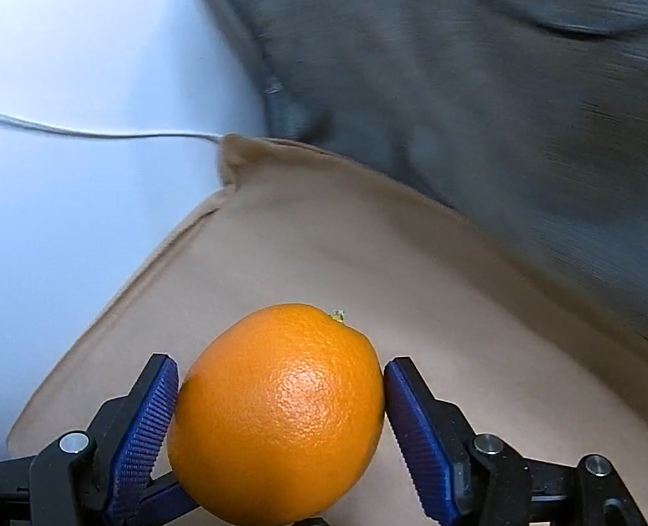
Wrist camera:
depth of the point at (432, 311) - 17.5 cm
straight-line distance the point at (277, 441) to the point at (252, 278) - 13.9 cm
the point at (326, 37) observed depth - 16.1 cm
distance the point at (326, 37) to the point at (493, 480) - 17.4 cm
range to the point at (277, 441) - 9.4 cm
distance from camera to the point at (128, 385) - 22.2 cm
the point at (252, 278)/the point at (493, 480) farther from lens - The point at (252, 278)
